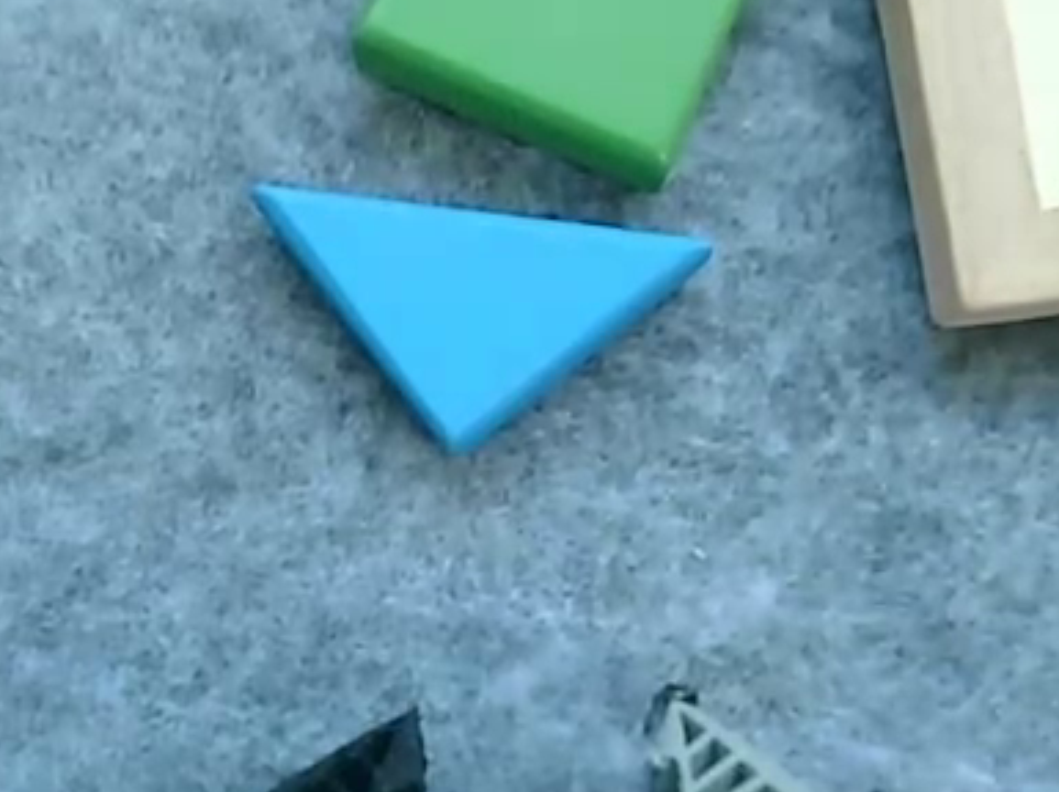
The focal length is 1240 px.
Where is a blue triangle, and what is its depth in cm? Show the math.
Pixel: (477, 301)
Edges: (453, 452), (484, 209)
Apparent size = sqrt((484 - 453)**2 + (452 - 209)**2) = 245 px
True size ~ 2.4 cm
Distance = focal length * true size / apparent size = 1240 * 2.4 / 245 = 12.1 cm
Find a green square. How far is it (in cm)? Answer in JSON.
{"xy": [565, 20], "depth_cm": 12.2}
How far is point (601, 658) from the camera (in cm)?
12.7
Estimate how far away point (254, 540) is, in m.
0.128
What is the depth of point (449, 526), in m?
0.128
